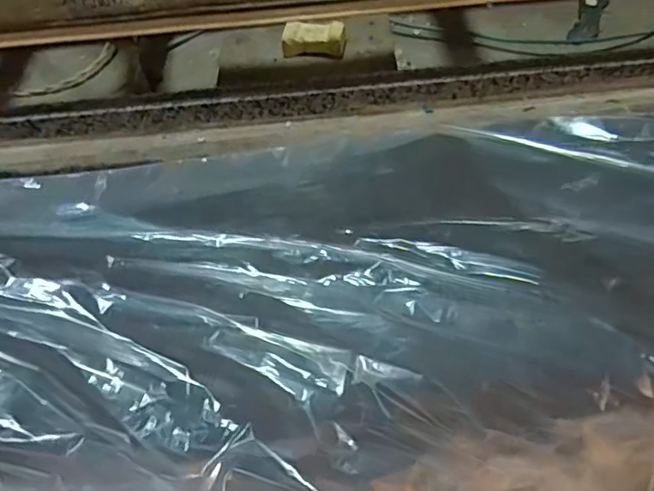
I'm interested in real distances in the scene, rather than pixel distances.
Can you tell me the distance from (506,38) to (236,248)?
0.31 m

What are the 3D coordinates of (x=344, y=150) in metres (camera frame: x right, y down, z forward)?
(0.013, -0.075, 0.419)

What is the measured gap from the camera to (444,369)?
31.7 cm

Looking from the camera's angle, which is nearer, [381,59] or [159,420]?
[159,420]

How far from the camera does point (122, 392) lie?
1.008 ft

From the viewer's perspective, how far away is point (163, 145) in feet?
1.42

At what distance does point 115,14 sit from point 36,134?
134mm

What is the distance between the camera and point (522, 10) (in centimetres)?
47.5

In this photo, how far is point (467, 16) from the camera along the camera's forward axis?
47.6 cm

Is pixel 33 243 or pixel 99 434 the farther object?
pixel 33 243

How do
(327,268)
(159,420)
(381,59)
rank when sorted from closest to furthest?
(159,420) → (327,268) → (381,59)

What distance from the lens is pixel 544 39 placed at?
18.08 inches

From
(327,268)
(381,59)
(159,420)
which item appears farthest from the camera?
(381,59)

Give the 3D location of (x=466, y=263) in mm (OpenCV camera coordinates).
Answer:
(90, 12, 344)

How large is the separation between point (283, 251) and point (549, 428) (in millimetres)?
196

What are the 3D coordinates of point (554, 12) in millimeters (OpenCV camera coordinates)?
(202, -207, 472)

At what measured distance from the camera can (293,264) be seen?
34.0 cm

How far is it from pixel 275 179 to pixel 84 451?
20.3 centimetres

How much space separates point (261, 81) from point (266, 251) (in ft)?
0.52

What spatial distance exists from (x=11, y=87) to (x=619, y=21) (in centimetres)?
54.0

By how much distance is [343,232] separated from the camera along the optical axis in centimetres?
36.4

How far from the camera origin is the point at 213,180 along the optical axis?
1.160 feet

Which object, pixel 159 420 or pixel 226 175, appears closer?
pixel 159 420
